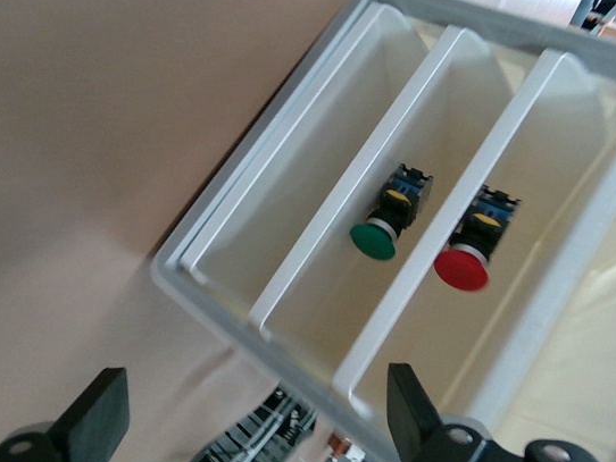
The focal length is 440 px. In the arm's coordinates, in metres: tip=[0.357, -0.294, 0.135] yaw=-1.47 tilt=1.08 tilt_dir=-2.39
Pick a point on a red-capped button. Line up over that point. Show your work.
Red-capped button: pixel (465, 261)
Going straight down, the gripper lands at: (51, 187)
Gap right in the picture ≈ 0.163 m
Gap up in the picture ≈ -0.082 m
Picture right, in the arm's axes = (cos(yaw), sin(yaw)) = (cos(-1.47), sin(-1.47)) = (0.101, -0.995)
Picture up, in the arm's axes = (-sin(yaw), cos(yaw)) = (0.995, 0.101)
Move = gap right × picture right + gap up × picture up = 0.163 × (0.101, -0.995) + (-0.082) × (0.995, 0.101) = (-0.065, -0.170) m
Goal = tip + move = (0.357, -0.294) + (-0.065, -0.170) = (0.292, -0.464) m
Distance to move = √((-0.065)² + (-0.170)²) = 0.182 m
Lined up to begin with (within 0.02 m)? 0.182 ≥ 0.02, so no
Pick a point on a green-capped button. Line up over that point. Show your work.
Green-capped button: pixel (381, 232)
Going straight down, the gripper lands at: (51, 187)
Gap right in the picture ≈ 0.163 m
Gap up in the picture ≈ -0.102 m
Picture right, in the arm's axes = (cos(yaw), sin(yaw)) = (cos(-1.47), sin(-1.47)) = (0.101, -0.995)
Picture up, in the arm's axes = (-sin(yaw), cos(yaw)) = (0.995, 0.101)
Move = gap right × picture right + gap up × picture up = 0.163 × (0.101, -0.995) + (-0.102) × (0.995, 0.101) = (-0.085, -0.172) m
Goal = tip + move = (0.357, -0.294) + (-0.085, -0.172) = (0.272, -0.466) m
Distance to move = √((-0.085)² + (-0.172)²) = 0.192 m
Lined up to begin with (within 0.02 m)? 0.192 ≥ 0.02, so no
